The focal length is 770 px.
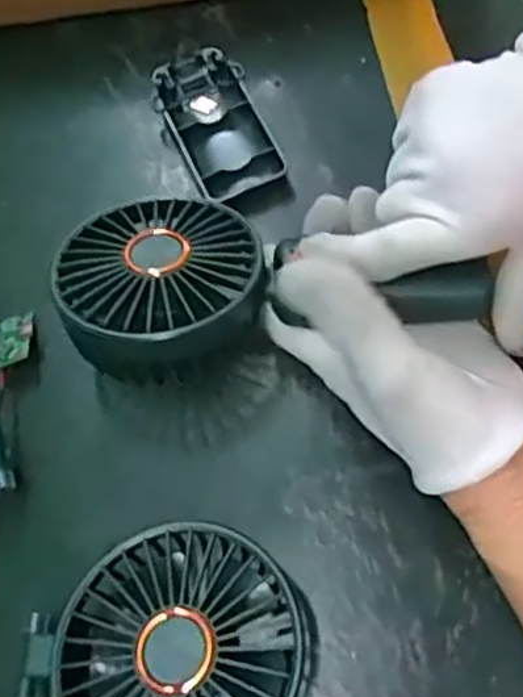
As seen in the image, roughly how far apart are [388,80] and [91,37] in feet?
0.59

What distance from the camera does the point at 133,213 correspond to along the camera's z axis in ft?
1.16

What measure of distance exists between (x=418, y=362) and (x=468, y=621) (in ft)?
0.38

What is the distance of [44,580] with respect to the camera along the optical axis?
34.6cm

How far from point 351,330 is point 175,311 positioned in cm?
7.5

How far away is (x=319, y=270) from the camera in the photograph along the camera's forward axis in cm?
27.7

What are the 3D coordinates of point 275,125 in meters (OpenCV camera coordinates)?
(0.008, -0.124, 0.417)

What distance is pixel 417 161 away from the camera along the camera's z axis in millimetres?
304

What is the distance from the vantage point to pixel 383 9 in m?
0.43

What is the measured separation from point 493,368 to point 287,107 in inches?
7.74

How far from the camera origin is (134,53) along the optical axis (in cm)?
44.9

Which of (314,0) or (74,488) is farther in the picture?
(314,0)

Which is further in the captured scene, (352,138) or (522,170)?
(352,138)

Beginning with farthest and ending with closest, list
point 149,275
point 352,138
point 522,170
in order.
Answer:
point 352,138 → point 149,275 → point 522,170

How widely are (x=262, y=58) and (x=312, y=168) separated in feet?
0.28

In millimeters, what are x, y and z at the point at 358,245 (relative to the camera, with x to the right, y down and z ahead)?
(40, -43, 310)

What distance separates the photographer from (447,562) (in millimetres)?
324

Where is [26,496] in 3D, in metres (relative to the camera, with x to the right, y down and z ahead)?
(-0.103, 0.064, 0.364)

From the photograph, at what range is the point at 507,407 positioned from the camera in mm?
292

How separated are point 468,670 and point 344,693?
0.05m

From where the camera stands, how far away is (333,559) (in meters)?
0.33

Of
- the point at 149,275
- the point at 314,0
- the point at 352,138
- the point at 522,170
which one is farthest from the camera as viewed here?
the point at 314,0

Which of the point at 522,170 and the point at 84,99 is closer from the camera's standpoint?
the point at 522,170
